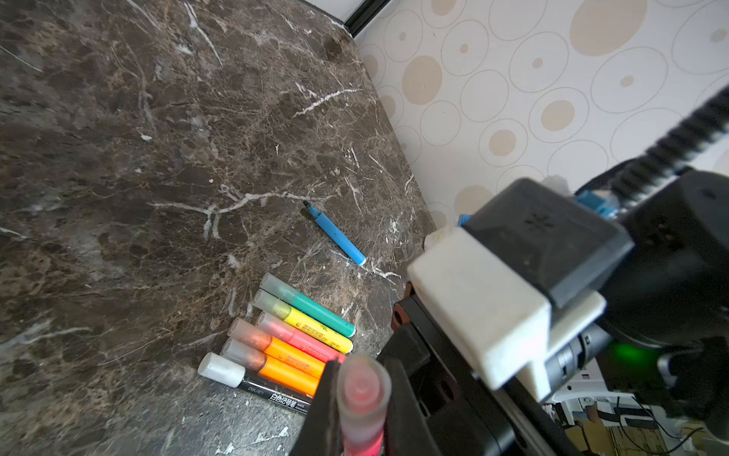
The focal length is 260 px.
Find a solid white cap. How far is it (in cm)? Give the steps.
Pixel: (221, 369)
Edges: (201, 362), (242, 379)
Size in pixels = √((242 - 201)² + (379 - 362)²) = 44 px
True size ≈ 3.4 cm
Distance = focal length × true size / size in pixels = 260 × 3.4 / 44 = 20.1 cm
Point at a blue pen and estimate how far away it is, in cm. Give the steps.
Pixel: (336, 234)
Edges: (303, 201), (363, 264)
Size in pixels = √((363 - 303)² + (264 - 201)²) = 87 px
True size ≈ 12.1 cm
Distance = focal length × true size / size in pixels = 260 × 12.1 / 87 = 36.2 cm
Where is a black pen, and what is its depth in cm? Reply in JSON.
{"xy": [276, 396], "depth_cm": 22.3}
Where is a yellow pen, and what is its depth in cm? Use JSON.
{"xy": [319, 329], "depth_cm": 27.8}
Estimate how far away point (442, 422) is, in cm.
10.4
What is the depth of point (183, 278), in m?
0.21
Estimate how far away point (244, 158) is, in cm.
28.6
